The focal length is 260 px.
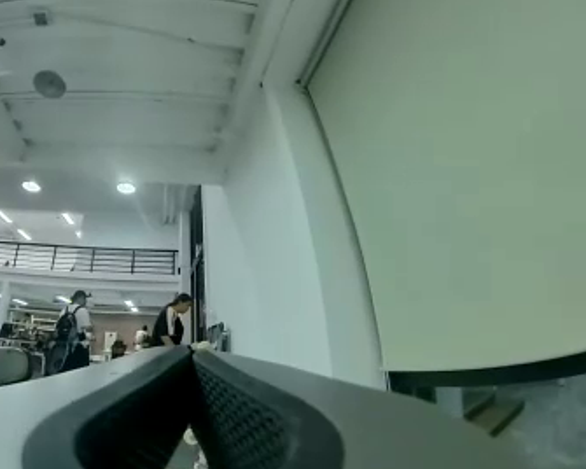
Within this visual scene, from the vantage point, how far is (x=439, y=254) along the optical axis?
765 millimetres

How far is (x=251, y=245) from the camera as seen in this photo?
1.58m

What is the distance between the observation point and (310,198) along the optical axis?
1.07 meters

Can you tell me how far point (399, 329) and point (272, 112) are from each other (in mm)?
1099

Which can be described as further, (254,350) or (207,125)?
(207,125)

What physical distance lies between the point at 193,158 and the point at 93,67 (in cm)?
106.4

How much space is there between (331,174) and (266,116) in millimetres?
520

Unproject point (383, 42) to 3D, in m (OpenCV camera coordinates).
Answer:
(0.371, -0.665, 0.864)

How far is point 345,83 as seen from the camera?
3.547 ft

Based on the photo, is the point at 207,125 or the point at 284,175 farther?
the point at 207,125

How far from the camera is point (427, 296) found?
795mm

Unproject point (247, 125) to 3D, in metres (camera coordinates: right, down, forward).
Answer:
(-0.267, -0.715, 1.644)

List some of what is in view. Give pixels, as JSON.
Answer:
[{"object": "blind", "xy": [532, 125]}]

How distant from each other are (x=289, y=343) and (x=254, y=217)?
0.72m

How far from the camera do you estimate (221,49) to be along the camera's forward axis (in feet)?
4.25

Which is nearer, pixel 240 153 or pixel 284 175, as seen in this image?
pixel 284 175

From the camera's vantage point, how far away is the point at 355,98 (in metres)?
1.04

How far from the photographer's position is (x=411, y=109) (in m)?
0.82
